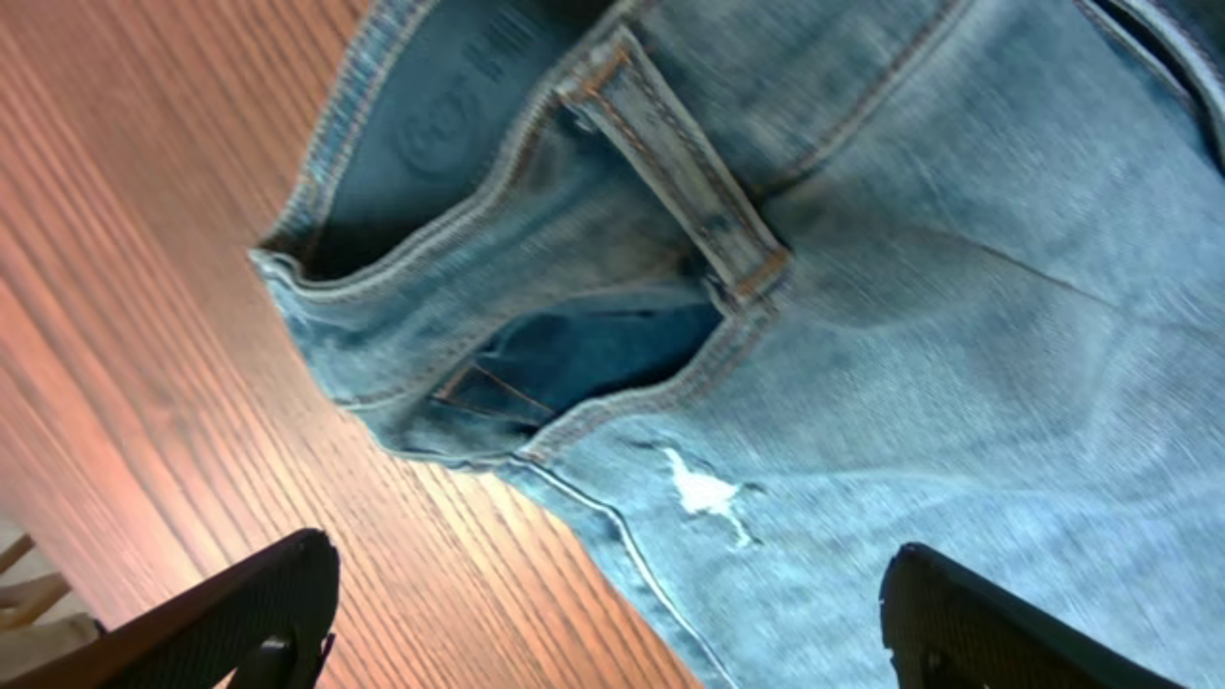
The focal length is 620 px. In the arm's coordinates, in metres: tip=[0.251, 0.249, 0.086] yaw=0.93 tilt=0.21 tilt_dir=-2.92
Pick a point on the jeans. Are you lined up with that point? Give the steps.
Jeans: pixel (594, 328)
Going straight down, the gripper lands at: (655, 392)
Gap right in the picture ~ -0.015 m
Gap up in the picture ~ 0.019 m
Picture right, in the arm's axes = (cos(yaw), sin(yaw)) = (cos(0.93), sin(0.93)) = (0.598, 0.802)
Picture up, in the arm's axes = (-sin(yaw), cos(yaw)) = (-0.802, 0.598)
Move = gap right * picture right + gap up * picture up = -0.015 * (0.598, 0.802) + 0.019 * (-0.802, 0.598) = (-0.024, -0.001) m
Target = tip + move = (0.251, 0.249) + (-0.024, -0.001) = (0.227, 0.248) m
Distance to move = sqrt((-0.024)**2 + (-0.001)**2) = 0.024 m
Lined up (within 0.02 m)? 0.024 >= 0.02, so no
